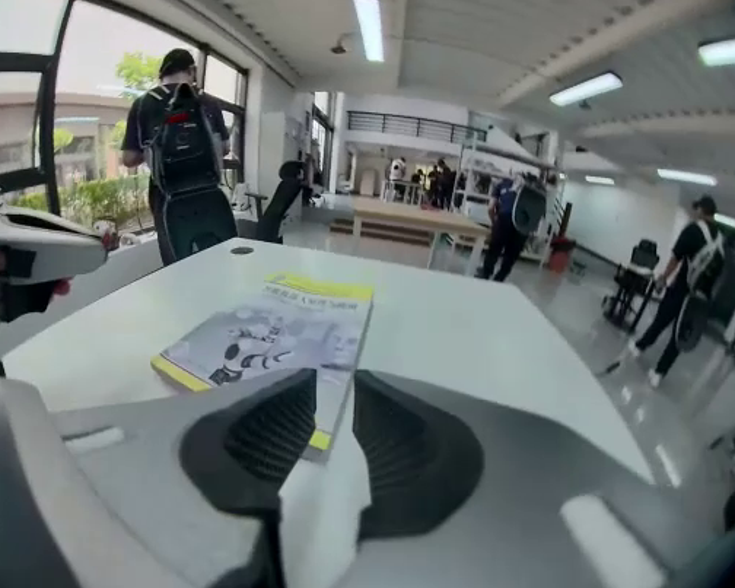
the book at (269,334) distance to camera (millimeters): 238
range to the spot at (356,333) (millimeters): 267
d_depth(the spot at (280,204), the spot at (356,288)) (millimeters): 1144
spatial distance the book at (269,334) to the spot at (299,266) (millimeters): 246
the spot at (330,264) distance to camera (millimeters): 487
